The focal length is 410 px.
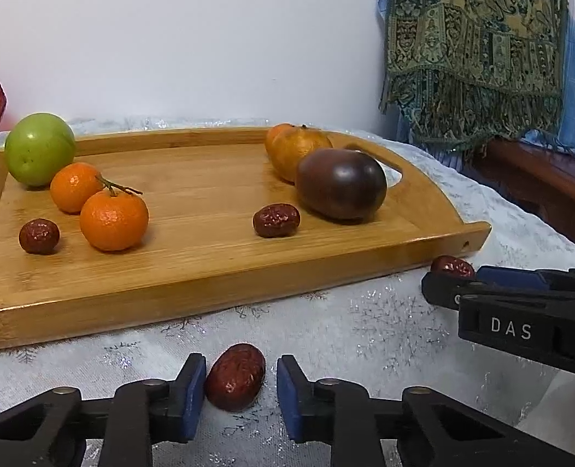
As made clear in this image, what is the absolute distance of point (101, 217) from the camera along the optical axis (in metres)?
0.205

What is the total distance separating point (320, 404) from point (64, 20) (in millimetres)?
689

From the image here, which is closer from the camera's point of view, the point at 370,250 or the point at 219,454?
the point at 219,454

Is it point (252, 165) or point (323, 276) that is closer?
point (323, 276)

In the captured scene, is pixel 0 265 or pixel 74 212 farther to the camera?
pixel 74 212

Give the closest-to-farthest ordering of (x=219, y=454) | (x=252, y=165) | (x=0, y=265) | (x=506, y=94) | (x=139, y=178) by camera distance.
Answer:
(x=219, y=454)
(x=0, y=265)
(x=139, y=178)
(x=252, y=165)
(x=506, y=94)

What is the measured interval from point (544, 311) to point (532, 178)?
2.089 ft

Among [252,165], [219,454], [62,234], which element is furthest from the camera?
[252,165]

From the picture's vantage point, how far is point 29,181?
26.5 centimetres

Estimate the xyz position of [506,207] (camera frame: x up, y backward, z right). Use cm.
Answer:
(3.6, -45.8, 27.5)

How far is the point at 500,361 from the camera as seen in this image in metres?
0.204

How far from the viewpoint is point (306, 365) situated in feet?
0.592

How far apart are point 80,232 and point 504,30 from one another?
930 mm

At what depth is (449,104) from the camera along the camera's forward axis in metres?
0.728

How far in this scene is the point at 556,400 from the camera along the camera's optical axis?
170mm

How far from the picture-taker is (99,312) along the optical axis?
16.2 cm

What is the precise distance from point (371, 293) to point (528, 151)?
705 millimetres

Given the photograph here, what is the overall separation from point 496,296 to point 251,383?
0.114 meters

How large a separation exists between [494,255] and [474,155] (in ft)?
1.728

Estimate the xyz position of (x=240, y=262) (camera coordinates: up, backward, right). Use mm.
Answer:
(-14, -193, -22)

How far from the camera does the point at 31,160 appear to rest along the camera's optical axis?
255mm

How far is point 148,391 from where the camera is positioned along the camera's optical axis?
94mm

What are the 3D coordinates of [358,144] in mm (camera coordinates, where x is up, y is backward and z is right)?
(89, -397, 71)
